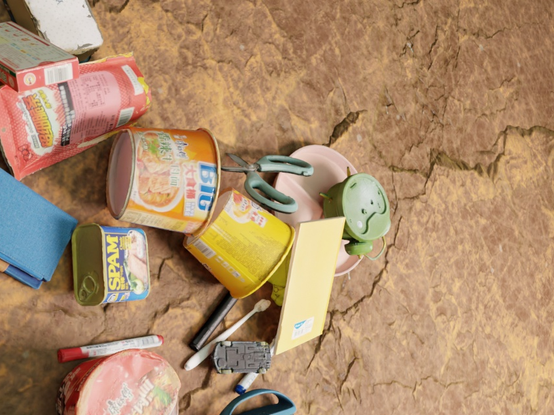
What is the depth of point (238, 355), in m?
0.87
